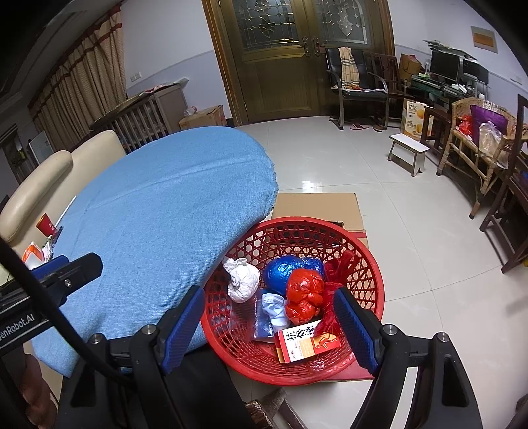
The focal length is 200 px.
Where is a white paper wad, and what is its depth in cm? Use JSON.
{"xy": [242, 280], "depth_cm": 27.3}
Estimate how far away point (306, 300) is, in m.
0.251
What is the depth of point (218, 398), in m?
0.190
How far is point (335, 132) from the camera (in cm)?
184.5
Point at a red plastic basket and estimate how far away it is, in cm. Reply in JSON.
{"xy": [369, 263], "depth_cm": 24.3}
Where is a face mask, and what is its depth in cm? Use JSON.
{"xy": [276, 309], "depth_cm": 27.4}
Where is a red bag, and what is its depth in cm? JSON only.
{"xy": [304, 293], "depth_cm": 25.0}
